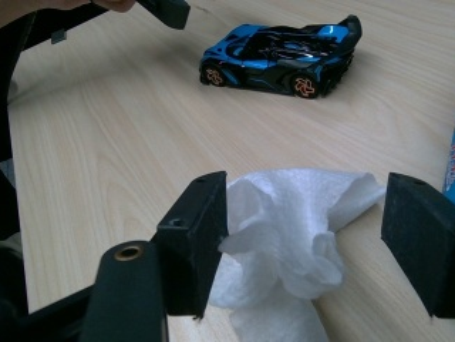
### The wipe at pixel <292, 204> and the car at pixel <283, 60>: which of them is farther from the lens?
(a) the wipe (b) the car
b

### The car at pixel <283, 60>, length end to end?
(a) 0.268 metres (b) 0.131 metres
b

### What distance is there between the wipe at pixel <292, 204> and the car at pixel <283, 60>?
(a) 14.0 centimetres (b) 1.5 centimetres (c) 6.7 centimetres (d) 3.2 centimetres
a

